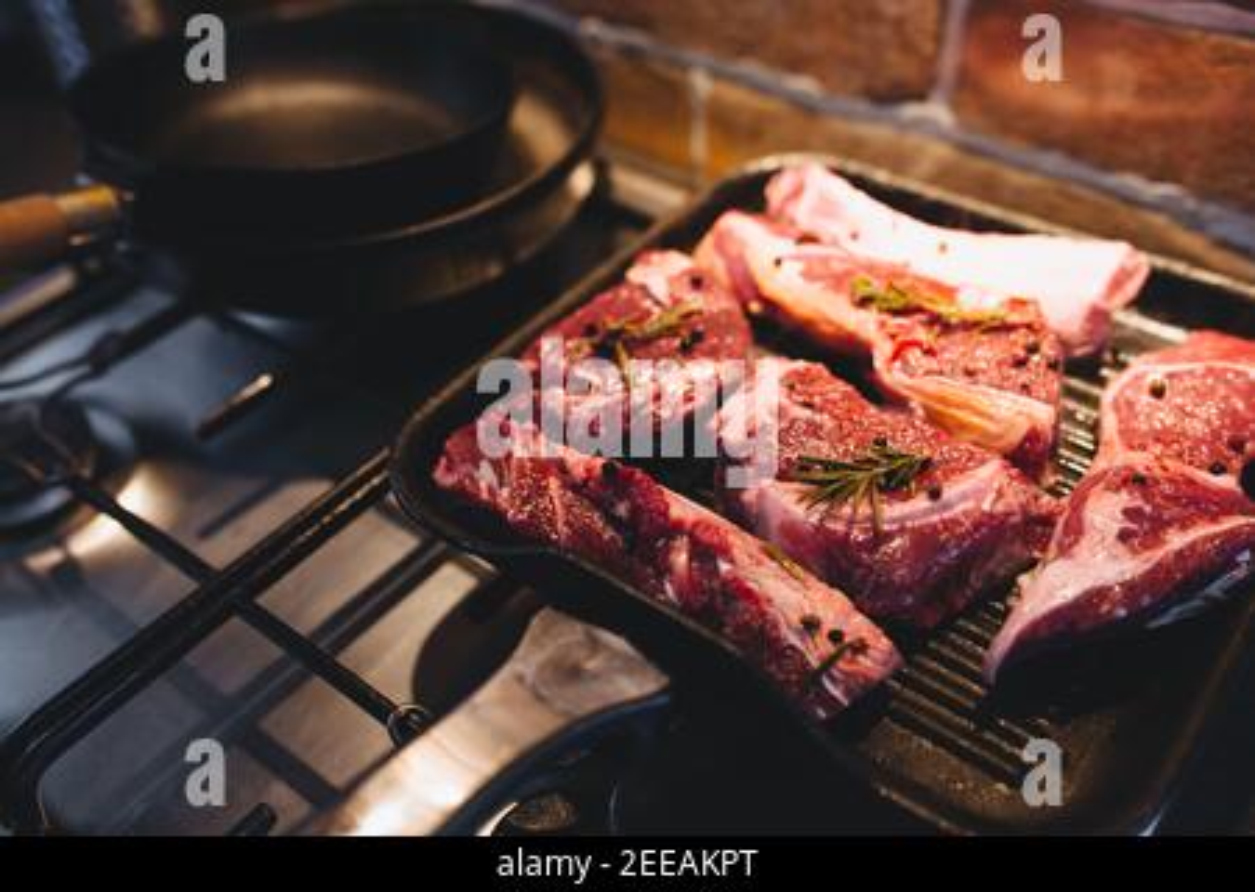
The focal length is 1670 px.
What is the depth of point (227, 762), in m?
0.57
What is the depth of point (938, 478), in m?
0.57
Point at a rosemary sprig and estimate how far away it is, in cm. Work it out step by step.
Pixel: (921, 305)
Opposite edges: (852, 288), (1005, 321)
Apparent size = √((1005 − 852)² + (321 − 288)²) = 157 px
True size ≈ 5.9 cm
Depth = focal length × true size / apparent size = 1670 × 5.9 / 157 = 62.8 cm
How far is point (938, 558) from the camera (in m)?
0.55
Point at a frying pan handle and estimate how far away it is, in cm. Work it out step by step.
Pixel: (500, 731)
Opposite edges: (308, 832), (626, 645)
Apparent size = √((626 − 308)² + (832 − 645)²) = 369 px
True size ≈ 10.5 cm
Depth = focal length × true size / apparent size = 1670 × 10.5 / 369 = 47.5 cm
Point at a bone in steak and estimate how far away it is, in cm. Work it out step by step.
Pixel: (676, 561)
Opposite edges: (453, 439), (888, 673)
Apparent size = √((888 − 453)² + (673 − 439)²) = 494 px
True size ≈ 16.5 cm
Depth = focal length × true size / apparent size = 1670 × 16.5 / 494 = 55.8 cm
